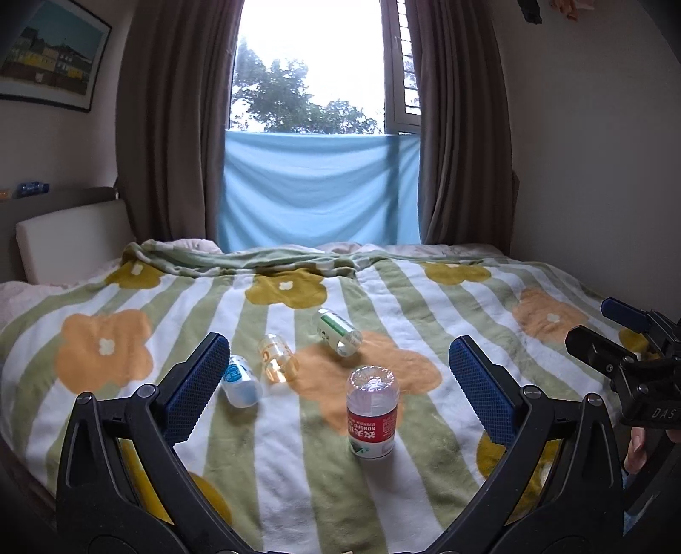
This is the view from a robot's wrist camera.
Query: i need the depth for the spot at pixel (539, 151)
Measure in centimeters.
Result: 96.7 cm.
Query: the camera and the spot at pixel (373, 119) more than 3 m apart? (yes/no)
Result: no
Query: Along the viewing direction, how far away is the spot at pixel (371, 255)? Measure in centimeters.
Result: 95.2 cm, roughly.
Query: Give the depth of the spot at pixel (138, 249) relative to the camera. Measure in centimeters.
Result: I'd estimate 74.3 cm.
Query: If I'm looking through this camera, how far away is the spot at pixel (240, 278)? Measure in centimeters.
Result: I'd estimate 80.4 cm.
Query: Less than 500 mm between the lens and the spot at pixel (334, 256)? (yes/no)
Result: no
